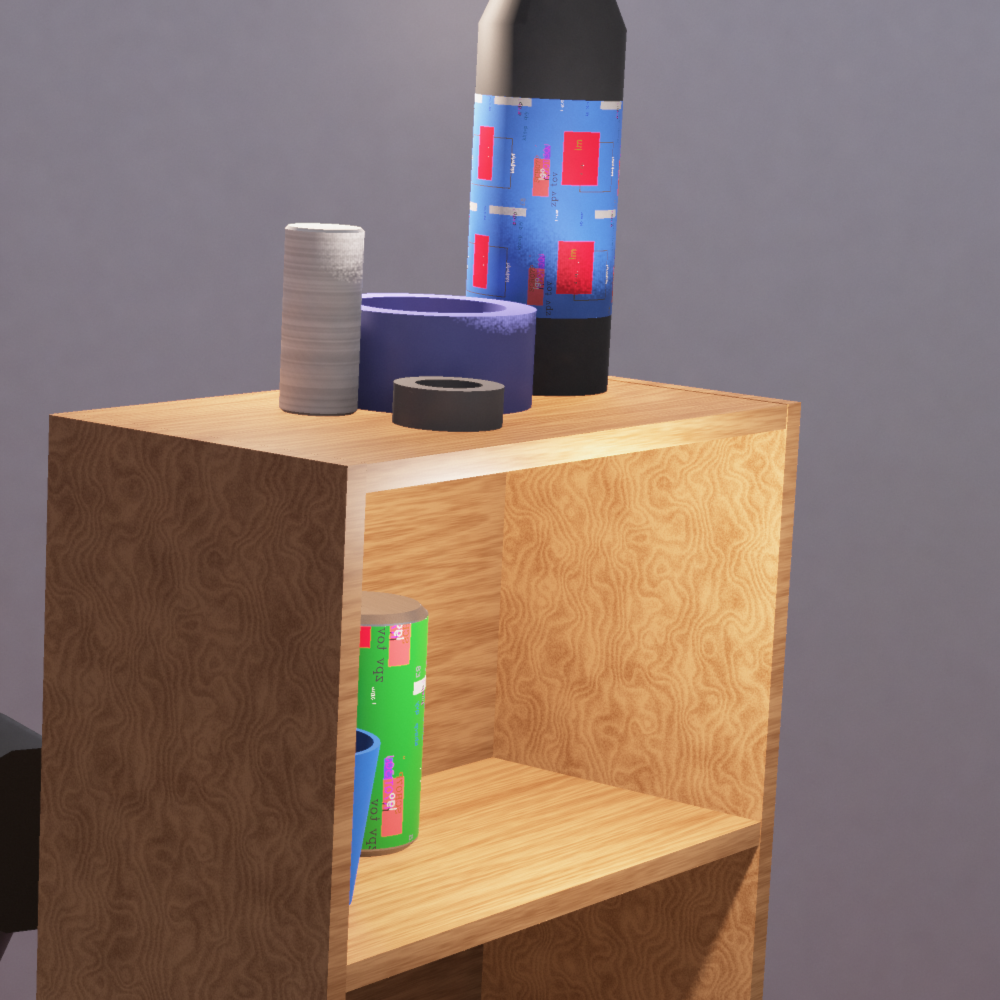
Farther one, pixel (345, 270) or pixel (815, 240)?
Pixel (815, 240).
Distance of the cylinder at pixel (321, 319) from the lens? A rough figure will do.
1.4 metres.
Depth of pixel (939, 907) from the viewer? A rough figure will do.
4.6 metres.
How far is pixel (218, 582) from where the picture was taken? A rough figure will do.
1.3 metres.
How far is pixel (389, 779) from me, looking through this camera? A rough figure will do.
1.4 metres.
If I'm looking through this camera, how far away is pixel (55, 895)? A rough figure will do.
1.4 metres.
